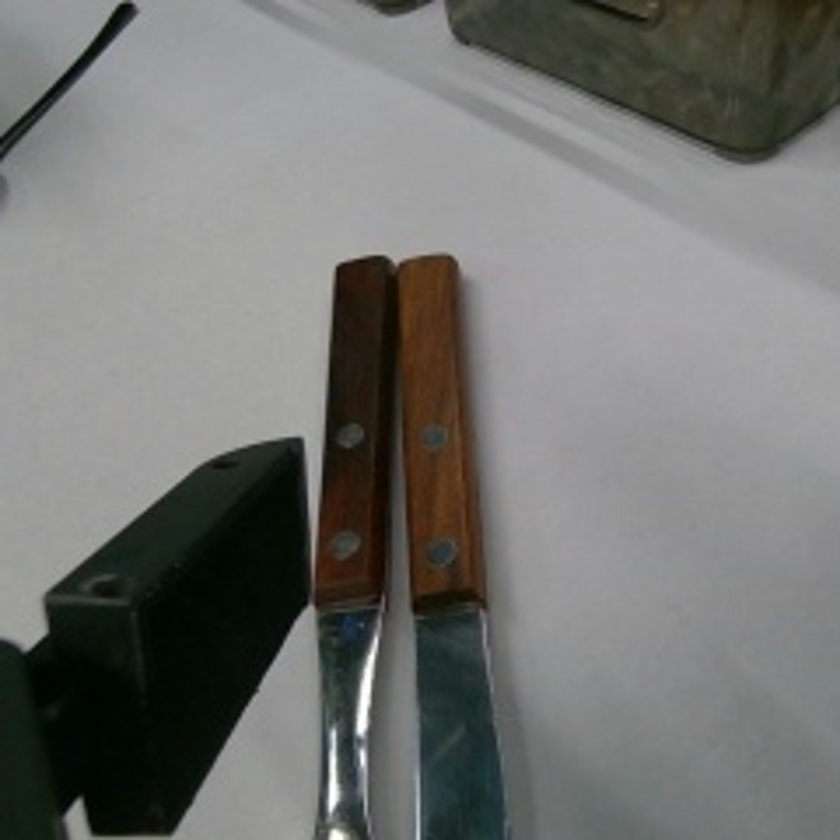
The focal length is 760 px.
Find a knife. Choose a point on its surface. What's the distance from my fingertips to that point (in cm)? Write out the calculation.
Where the fingertips would meet: pixel (595, 464), depth: about 11.2 cm
Knife: pixel (460, 778), depth: about 11.9 cm
Ahead = object depth - fingertip depth = 11.9 - 11.2 = 0.7 cm
Right of the fingertips: about -2.1 cm
Down from the fingertips: about 5.0 cm
Distance = sqrt(ahead^2 + right^2 + down^2) = sqrt(0.7^2 + (-2.1)^2 + 5.0^2) = 5.5 cm
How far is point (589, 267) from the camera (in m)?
0.20
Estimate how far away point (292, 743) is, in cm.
12.9
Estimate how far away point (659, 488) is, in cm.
15.3
